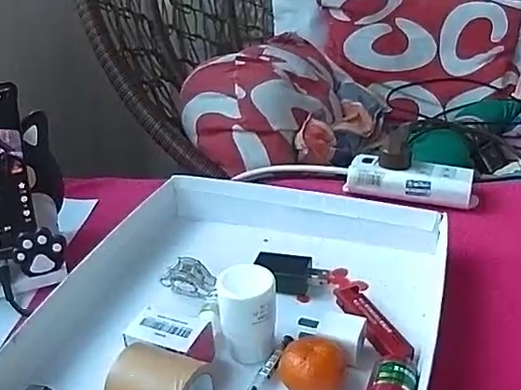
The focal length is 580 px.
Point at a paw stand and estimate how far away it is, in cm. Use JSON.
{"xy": [43, 254], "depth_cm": 42.9}
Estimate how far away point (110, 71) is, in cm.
58.7
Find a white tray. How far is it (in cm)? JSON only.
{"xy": [412, 283], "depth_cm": 44.3}
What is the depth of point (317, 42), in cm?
93.8
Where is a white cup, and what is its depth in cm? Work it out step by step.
Position in the image: (247, 313)
Edge pixels: (243, 263), (245, 365)
Span in pixels = √((245 - 243)² + (365 - 263)²) = 102 px
Real span ≈ 6.6 cm
Distance from the camera = focal length · real span / span in pixels = 580 · 6.6 / 102 = 37.5 cm
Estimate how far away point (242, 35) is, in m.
0.947
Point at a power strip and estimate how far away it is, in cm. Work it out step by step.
Position in the image: (412, 182)
Edge pixels: (345, 172), (474, 191)
Span in pixels = √((474 - 345)² + (191 - 172)²) = 130 px
Real span ≈ 12.7 cm
Distance from the camera = focal length · real span / span in pixels = 580 · 12.7 / 130 = 56.7 cm
